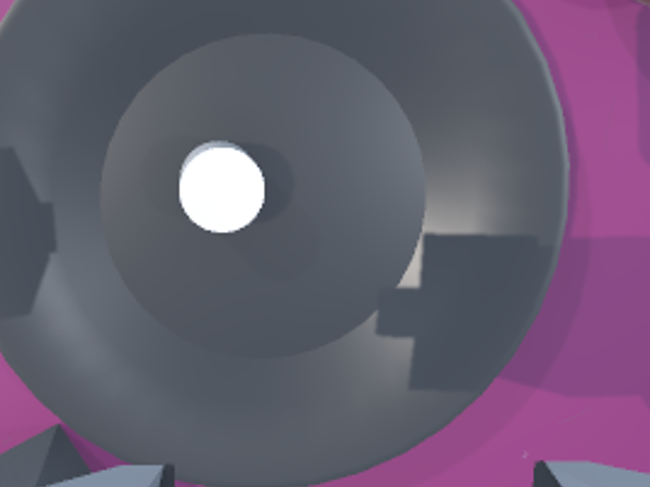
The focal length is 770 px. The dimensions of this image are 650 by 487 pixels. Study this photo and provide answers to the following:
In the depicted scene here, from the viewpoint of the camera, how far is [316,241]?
0.836ft

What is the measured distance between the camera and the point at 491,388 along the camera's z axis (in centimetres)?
28.2

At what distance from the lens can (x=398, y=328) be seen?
262 millimetres

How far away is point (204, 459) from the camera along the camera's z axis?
248 mm

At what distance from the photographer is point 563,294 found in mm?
279

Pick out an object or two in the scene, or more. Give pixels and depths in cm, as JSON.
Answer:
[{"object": "cylinder", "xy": [221, 187], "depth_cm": 22.3}, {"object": "plate", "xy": [345, 139], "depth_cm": 25.0}]

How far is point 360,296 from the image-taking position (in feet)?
0.858
